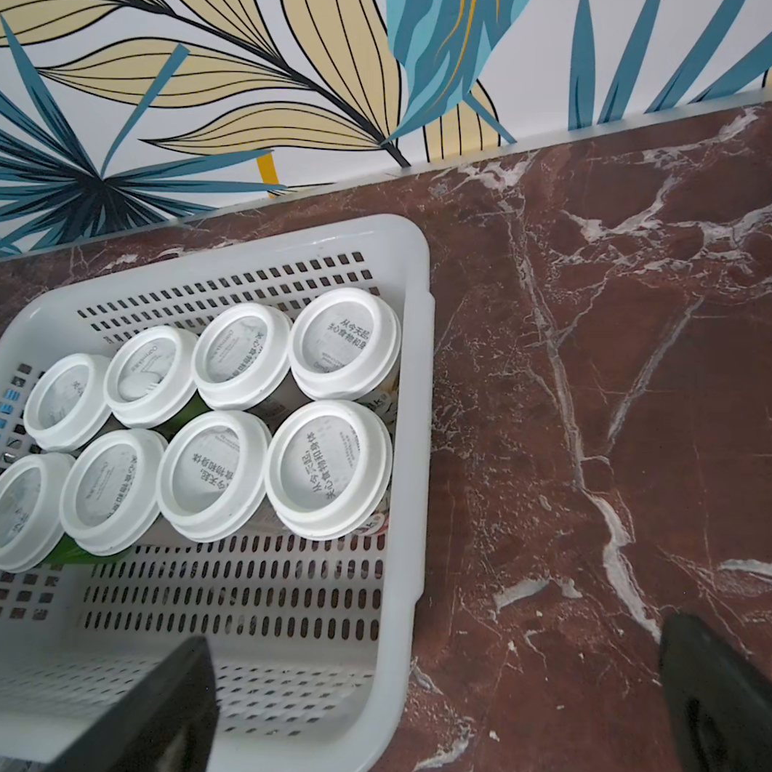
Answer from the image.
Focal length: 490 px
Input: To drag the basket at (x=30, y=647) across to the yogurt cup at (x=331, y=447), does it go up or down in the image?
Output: up
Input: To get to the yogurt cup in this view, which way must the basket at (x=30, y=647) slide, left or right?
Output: right
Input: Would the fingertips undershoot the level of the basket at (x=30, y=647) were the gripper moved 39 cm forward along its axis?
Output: no
